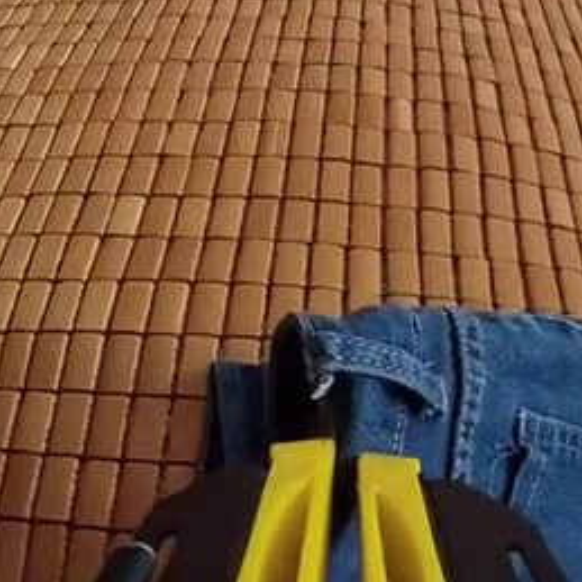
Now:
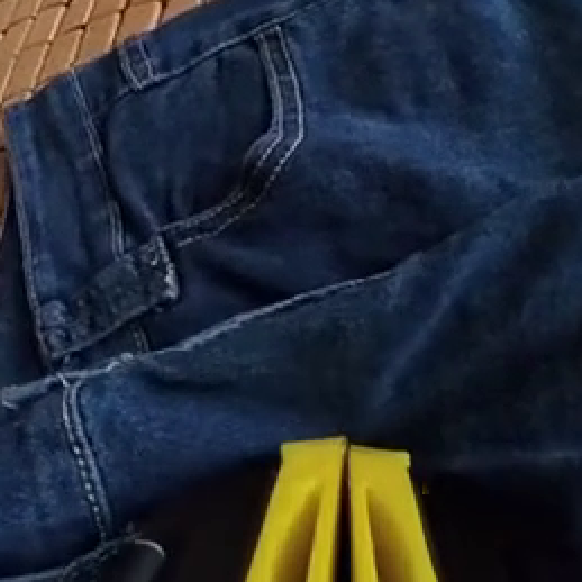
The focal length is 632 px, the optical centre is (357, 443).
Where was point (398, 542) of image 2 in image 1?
moved
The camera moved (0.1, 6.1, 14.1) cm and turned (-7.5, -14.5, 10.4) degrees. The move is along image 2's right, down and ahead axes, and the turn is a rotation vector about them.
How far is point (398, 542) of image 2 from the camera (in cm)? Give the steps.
Same point in image 1: it moved, so can't triangulate
Depth by eye ≈ 10.0 cm
